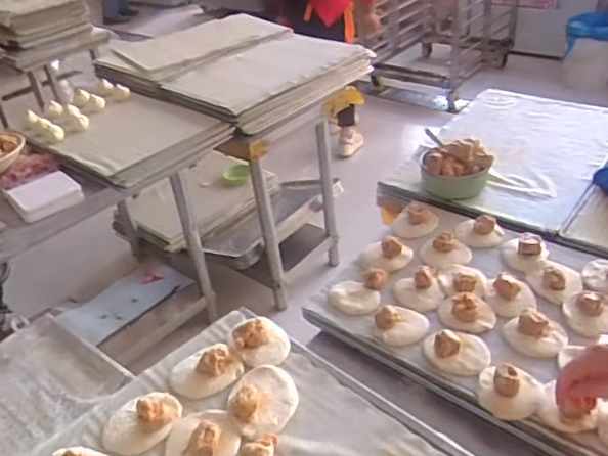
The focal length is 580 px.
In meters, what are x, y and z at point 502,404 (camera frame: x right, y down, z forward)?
(0.275, 0.246, 0.810)

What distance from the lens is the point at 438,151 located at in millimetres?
1213

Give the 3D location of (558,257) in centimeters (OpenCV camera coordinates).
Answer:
(45.7, 5.2, 104.6)

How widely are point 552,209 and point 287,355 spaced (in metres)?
0.645

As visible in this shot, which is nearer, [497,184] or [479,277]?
[479,277]

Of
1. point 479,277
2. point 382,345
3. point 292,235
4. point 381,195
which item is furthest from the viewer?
point 292,235

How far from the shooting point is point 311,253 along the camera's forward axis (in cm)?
224.9

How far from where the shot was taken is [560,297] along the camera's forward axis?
0.969 meters

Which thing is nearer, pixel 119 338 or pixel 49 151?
pixel 49 151

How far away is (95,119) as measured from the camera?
1821 millimetres

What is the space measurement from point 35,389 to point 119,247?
131.2cm

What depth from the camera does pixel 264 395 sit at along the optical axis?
759 millimetres

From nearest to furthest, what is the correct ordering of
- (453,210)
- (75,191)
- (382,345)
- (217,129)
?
(382,345) → (453,210) → (75,191) → (217,129)

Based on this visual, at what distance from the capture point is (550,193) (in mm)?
1202

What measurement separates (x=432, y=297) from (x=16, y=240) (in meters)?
1.043

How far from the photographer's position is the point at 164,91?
1.944 metres

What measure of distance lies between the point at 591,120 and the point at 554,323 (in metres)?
0.741

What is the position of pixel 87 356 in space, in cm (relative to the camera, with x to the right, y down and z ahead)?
(-44.2, 26.2, 118.9)

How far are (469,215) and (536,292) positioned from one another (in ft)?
0.854

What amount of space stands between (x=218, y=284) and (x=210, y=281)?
0.032 meters

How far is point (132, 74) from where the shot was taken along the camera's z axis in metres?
2.051

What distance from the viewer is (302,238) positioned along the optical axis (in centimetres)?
222.0

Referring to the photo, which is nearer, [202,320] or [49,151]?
[49,151]
